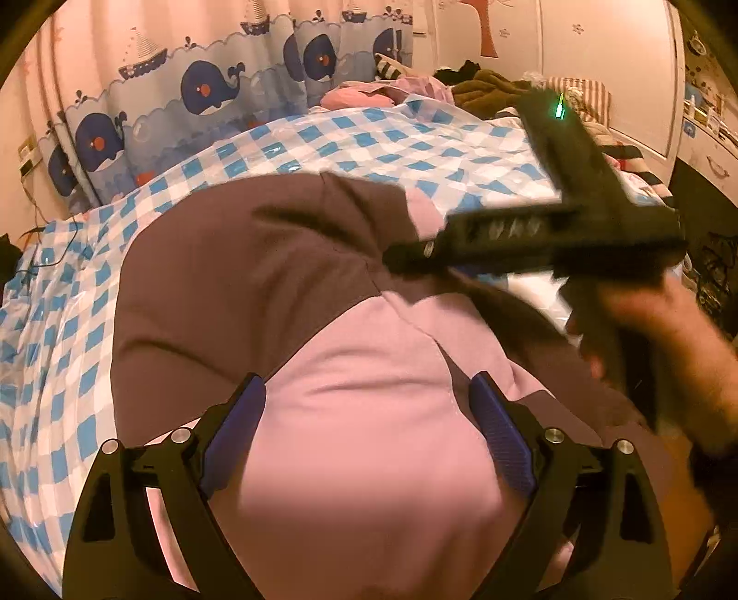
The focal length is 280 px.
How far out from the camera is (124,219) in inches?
21.58

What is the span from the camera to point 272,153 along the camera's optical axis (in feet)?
2.190

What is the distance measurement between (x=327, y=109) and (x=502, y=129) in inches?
23.64

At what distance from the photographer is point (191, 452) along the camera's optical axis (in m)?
0.069

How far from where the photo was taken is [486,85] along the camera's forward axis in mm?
811

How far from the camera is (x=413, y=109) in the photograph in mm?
801

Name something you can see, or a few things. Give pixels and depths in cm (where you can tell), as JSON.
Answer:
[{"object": "pink-and-brown sweatshirt", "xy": [286, 296]}, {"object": "bed", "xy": [351, 139], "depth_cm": 68.9}]

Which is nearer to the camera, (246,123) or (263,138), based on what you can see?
(263,138)

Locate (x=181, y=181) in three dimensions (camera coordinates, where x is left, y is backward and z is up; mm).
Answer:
(505, -619, 334)

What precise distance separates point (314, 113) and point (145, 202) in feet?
1.999

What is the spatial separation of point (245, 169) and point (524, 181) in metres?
0.660

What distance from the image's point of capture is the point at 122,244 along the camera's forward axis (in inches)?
19.80

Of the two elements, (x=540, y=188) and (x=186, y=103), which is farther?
(x=186, y=103)

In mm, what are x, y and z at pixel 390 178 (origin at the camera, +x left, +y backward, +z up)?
(-52, -541, 252)

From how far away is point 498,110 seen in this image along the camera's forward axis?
2.691 ft

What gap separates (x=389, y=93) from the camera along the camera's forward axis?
846 mm

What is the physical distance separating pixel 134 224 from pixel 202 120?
510mm

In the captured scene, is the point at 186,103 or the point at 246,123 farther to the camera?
the point at 246,123
